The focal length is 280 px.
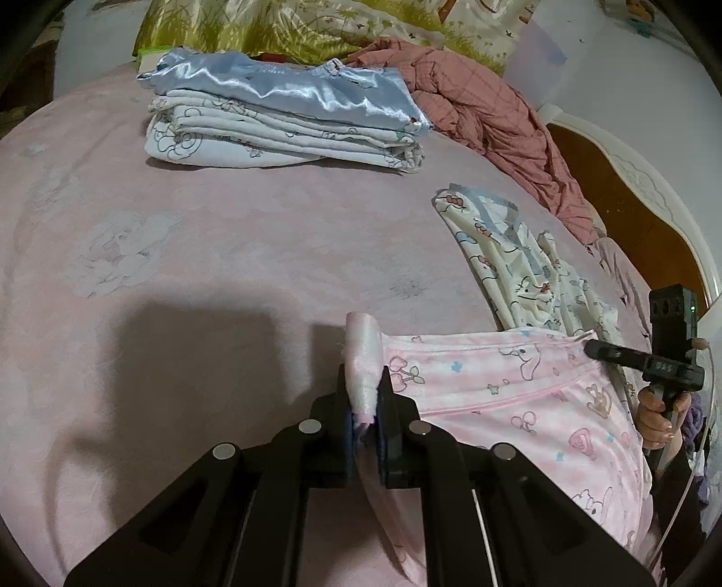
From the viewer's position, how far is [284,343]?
0.415 ft

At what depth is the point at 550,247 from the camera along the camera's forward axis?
1.212ft

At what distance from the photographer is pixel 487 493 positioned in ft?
0.187

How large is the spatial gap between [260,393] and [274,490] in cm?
6.0

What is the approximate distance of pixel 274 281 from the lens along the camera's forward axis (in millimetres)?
146

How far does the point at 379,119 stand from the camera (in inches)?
9.03

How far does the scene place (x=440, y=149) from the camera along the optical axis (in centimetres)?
51.8

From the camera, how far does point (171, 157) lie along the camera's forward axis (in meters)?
0.163

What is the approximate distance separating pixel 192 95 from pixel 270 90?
0.218 feet

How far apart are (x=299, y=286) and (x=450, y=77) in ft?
2.875

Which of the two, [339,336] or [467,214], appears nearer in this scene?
[339,336]

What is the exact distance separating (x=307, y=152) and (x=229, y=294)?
0.164 meters

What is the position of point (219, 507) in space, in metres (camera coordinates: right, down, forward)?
(-0.032, 0.047, 0.044)

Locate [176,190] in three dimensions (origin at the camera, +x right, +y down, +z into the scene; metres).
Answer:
(-0.132, -0.080, 0.157)

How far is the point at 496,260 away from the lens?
23.8 cm

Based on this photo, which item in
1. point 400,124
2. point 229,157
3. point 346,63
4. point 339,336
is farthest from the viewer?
point 346,63

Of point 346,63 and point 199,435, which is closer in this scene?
point 199,435
